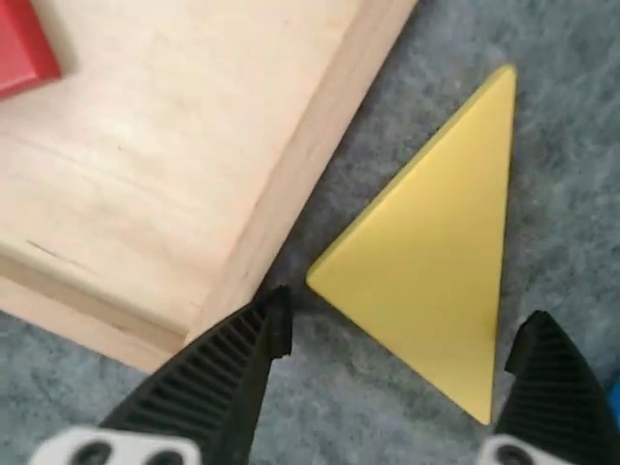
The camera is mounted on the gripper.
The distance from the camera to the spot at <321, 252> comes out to 13.3cm.
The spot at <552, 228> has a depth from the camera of 12.9cm.
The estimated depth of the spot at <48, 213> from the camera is 12.9cm.
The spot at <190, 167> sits 12.5cm from the camera.
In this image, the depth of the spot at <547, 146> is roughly 12.2cm.
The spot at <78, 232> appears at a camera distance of 13.0cm.
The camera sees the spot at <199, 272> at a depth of 13.3cm.
